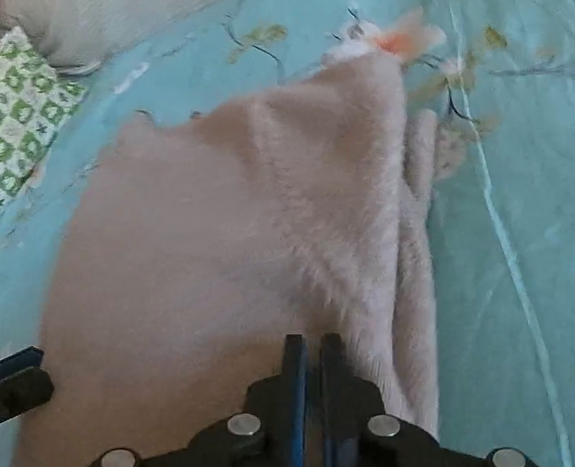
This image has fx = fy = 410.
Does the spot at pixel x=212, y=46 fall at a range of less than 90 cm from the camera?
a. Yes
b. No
a
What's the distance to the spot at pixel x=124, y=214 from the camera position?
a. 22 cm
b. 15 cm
a
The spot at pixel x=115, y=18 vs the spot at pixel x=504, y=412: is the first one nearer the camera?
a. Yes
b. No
b
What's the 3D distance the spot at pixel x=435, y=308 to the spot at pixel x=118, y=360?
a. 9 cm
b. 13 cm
b
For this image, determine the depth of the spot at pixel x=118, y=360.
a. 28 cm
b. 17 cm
b
